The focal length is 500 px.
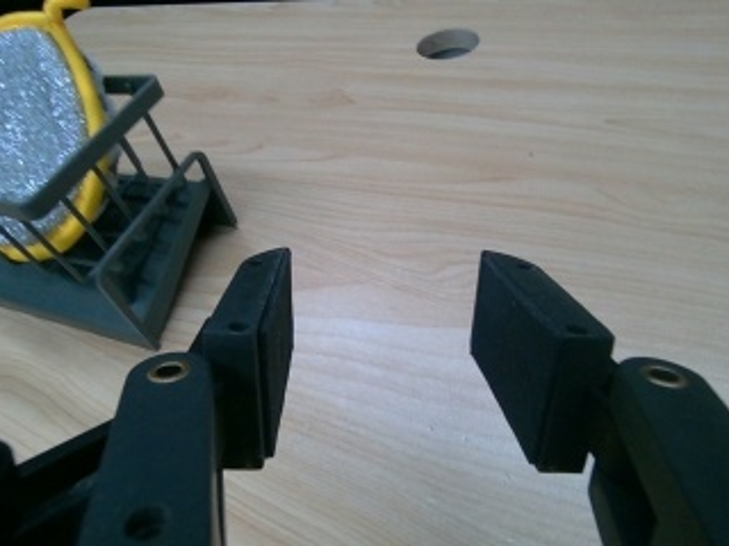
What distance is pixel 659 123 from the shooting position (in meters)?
0.30

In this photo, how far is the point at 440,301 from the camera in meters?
0.24

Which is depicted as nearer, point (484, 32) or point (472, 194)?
point (472, 194)

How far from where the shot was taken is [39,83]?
0.22 m

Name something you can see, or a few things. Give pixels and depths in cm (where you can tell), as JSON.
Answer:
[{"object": "scrubber", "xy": [14, 126], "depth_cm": 22.7}, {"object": "rack", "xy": [92, 253]}]

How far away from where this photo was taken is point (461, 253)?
259 millimetres

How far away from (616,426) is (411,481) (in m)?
0.14

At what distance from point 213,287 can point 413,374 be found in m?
0.13

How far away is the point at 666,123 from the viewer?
29.5cm

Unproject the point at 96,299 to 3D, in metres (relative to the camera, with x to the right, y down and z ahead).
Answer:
(-0.140, 0.014, 0.252)

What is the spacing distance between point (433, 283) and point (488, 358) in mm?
149

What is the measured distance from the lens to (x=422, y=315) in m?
0.24

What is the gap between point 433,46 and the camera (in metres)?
0.42

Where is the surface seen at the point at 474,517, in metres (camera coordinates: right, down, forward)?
(0.040, 0.089, 0.182)

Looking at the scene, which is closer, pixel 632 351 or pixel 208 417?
pixel 208 417

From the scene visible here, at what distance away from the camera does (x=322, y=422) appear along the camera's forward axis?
0.21 metres

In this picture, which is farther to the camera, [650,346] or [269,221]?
[269,221]

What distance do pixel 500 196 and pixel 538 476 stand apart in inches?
5.98
